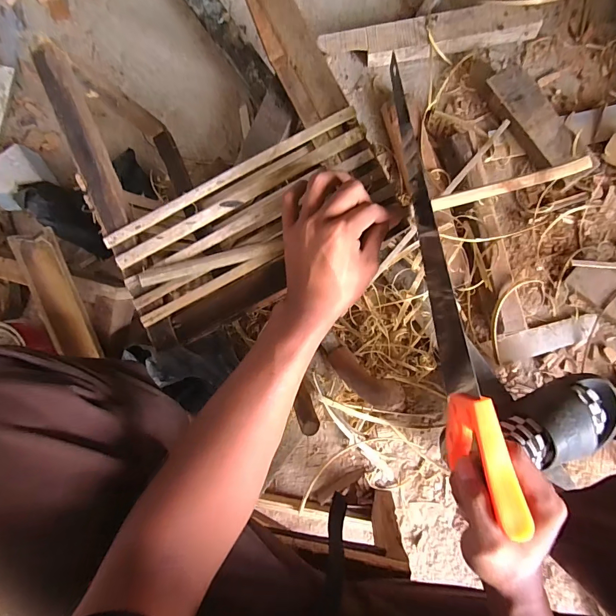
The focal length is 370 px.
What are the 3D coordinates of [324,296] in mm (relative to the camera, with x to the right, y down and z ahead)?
(15, -11, 335)

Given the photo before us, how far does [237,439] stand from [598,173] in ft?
2.513

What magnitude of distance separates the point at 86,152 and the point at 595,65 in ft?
2.871

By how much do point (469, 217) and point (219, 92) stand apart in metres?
0.567

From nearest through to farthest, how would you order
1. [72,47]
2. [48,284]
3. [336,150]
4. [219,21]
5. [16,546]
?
1. [16,546]
2. [336,150]
3. [48,284]
4. [219,21]
5. [72,47]

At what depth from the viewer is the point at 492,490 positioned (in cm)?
27.8

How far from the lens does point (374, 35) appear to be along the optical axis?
707mm

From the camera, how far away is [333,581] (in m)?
0.386

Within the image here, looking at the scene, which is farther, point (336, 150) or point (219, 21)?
point (219, 21)

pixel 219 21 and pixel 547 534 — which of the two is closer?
pixel 547 534

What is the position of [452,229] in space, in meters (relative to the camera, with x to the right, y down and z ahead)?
(0.256, -0.139, 0.656)

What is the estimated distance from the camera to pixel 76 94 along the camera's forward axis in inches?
16.00

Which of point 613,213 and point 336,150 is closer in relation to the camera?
point 336,150

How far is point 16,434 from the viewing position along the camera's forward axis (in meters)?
0.278

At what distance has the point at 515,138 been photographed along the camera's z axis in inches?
26.77

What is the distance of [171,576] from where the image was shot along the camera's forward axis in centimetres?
25.2

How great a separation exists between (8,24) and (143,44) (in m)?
0.310

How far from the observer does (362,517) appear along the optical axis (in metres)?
0.683

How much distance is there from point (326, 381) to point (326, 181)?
1.251 feet

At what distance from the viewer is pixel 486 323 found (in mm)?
680

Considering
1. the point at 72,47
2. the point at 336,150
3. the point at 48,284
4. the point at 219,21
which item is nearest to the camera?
the point at 336,150

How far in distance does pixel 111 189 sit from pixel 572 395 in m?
0.691

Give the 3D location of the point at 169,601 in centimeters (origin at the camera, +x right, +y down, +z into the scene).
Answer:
(-9.2, 19.5, 24.5)
